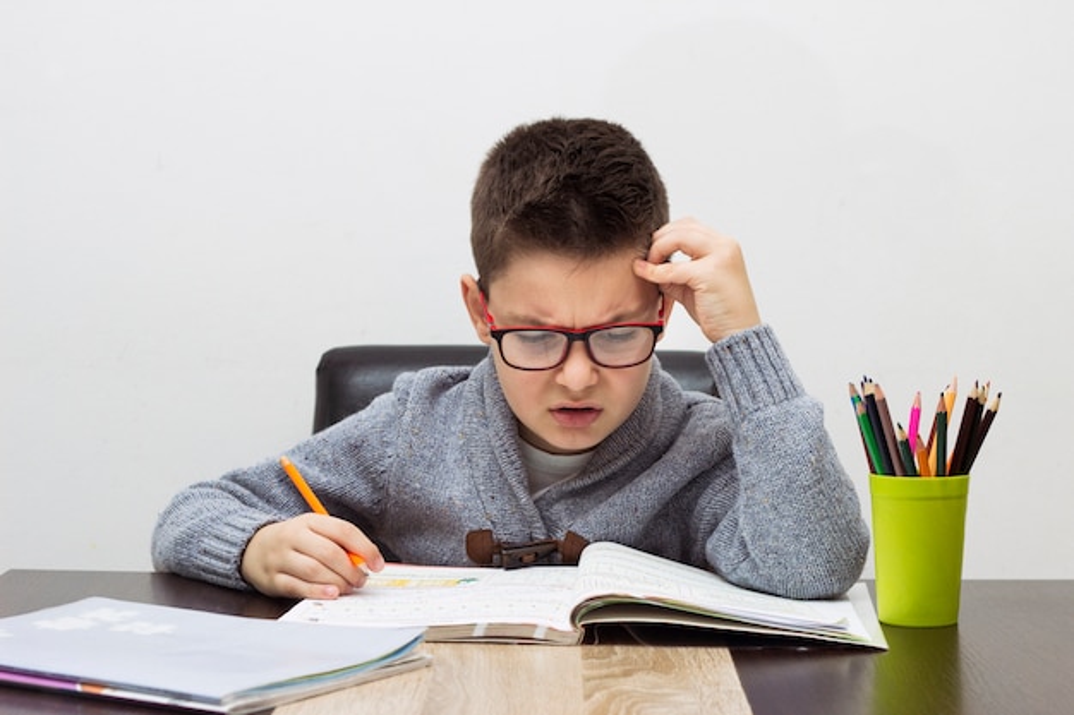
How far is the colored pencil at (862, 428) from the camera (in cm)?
97.1
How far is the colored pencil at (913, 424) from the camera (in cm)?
98.1
